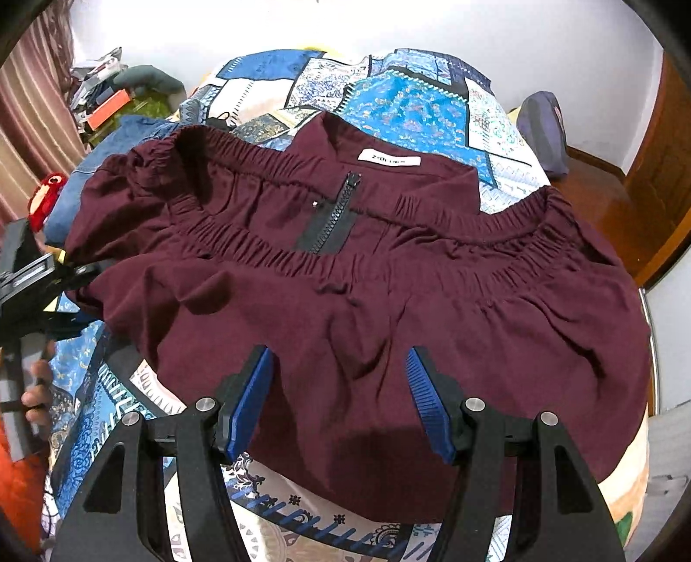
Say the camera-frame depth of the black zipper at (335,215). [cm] 19.6 centimeters
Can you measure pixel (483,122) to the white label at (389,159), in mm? 292 millimeters
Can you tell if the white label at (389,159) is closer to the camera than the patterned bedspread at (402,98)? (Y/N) Y
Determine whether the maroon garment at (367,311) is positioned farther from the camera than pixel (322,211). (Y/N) N
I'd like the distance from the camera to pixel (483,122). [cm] 37.3 centimeters
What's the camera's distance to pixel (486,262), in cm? 17.9 centimeters
